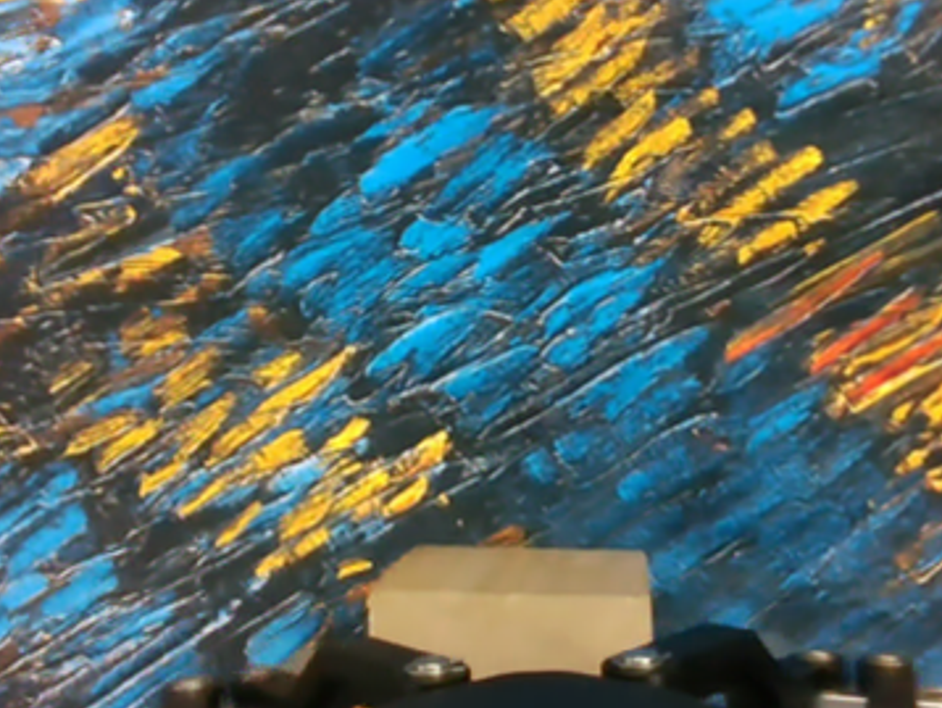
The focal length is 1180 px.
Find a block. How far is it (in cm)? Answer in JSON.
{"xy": [509, 593], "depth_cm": 24.5}
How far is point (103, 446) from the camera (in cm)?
30.6
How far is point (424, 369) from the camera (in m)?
0.299
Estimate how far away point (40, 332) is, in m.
0.307
